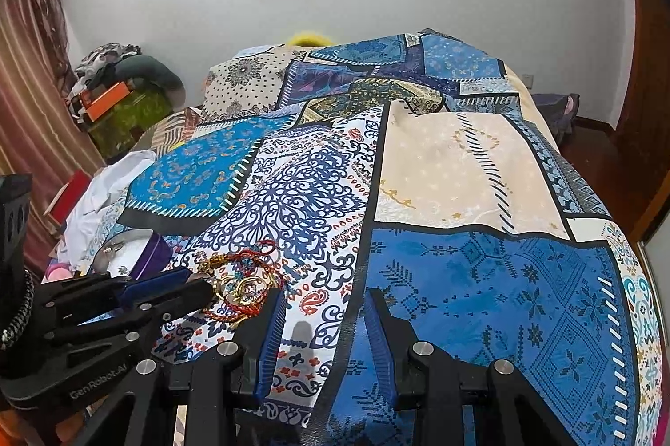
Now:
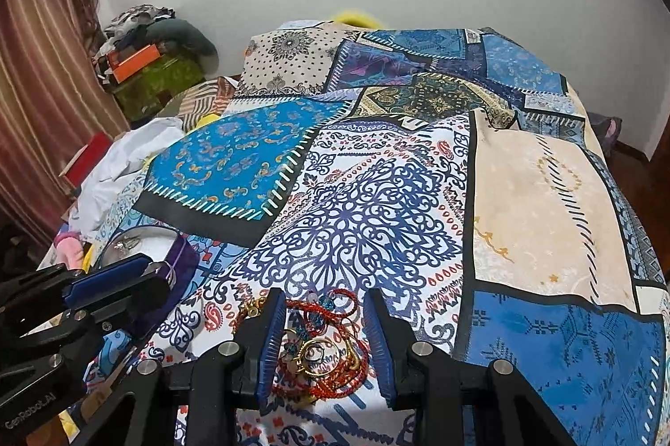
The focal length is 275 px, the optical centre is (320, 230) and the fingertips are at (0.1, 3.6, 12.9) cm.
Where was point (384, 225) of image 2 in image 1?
[299, 194]
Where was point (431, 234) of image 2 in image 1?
[340, 197]
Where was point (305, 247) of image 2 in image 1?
[243, 218]
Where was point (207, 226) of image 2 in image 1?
[178, 227]
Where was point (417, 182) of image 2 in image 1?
[329, 161]
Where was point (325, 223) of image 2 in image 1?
[257, 200]
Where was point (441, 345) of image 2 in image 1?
[345, 271]
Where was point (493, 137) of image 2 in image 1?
[408, 121]
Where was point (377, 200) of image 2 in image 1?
[295, 178]
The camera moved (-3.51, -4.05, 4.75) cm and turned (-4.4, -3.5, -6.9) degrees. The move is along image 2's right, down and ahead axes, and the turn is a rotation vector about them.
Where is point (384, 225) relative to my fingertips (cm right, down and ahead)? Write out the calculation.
Same point in image 1: (299, 194)
Lens distortion: small
With the camera's turn undone = (299, 194) rotated by (4.4, 3.5, 6.9) degrees = (321, 171)
Shift in x = 321 - 384 = -63 px
Pixels from centre = 321 - 320 = 1 px
Depth = (focal length × move right - pixels from centre × move ahead) / shift = (275 × (-3.51) - 1 × 4.75) / (-63) = (-965.25 - 4.75) / (-63) = -970 / (-63) = 15.4 cm
Right of the camera = (x - centre x) × depth / focal length = (384 - 320) × 15.4 / 275 = 3.6 cm
Down from the camera = (y - centre y) × depth / focal length = (225 - 230) × 15.4 / 275 = -0.3 cm
From the fingertips = (right, down, depth) - fingertips = (3.6, -0.3, 15.4) - (0.1, 3.6, 12.9) = (3.5, -3.9, 2.5) cm
Between the fingers? no
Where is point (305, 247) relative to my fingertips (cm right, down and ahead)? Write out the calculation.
Same point in image 1: (243, 218)
Lens distortion: small
With the camera's turn undone = (243, 218) rotated by (4.4, 3.5, 6.9) degrees = (264, 189)
Shift in y = 189 - 247 = -58 px
Pixels from centre = 189 - 230 = -41 px
Depth = (focal length × move down - pixels from centre × move ahead) / shift = (275 × (-4.05) - (-41) × 4.75) / (-58) = (-1113.75 - (-194.75)) / (-58) = -919 / (-58) = 15.8 cm
Right of the camera = (x - centre x) × depth / focal length = (305 - 320) × 15.8 / 275 = -0.9 cm
Down from the camera = (y - centre y) × depth / focal length = (247 - 230) × 15.8 / 275 = 1.0 cm
From the fingertips = (right, down, depth) - fingertips = (-0.9, 1.0, 15.8) - (0.1, 3.6, 12.9) = (-1.0, -2.6, 2.9) cm
Between the fingers? no
